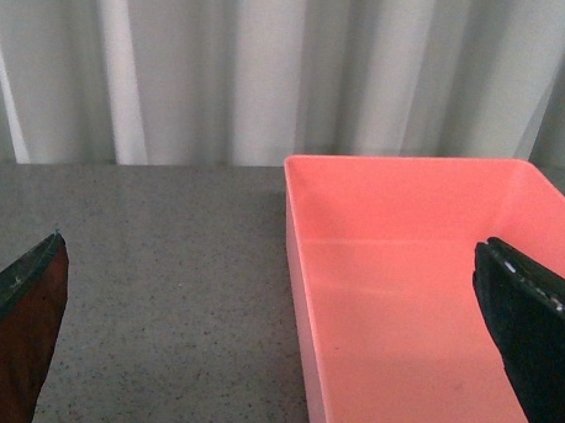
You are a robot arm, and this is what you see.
How distant is the bin seen at (407,296) from the gripper fingertips, in mm?

That's about 425 mm.

